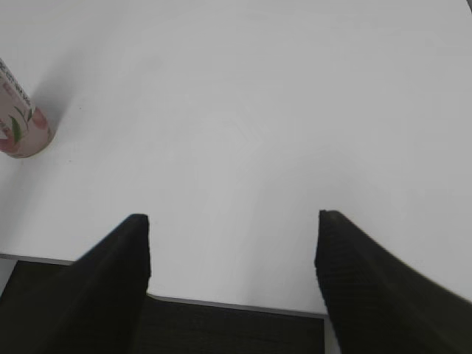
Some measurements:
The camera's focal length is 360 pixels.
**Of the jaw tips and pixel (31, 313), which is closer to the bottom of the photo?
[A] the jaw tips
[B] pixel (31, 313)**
B

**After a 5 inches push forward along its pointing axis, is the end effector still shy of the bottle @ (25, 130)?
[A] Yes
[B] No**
A

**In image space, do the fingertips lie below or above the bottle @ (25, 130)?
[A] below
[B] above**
A

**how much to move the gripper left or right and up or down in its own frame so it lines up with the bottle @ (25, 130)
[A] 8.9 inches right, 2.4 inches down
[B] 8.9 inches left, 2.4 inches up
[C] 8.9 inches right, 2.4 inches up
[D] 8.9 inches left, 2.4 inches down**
D

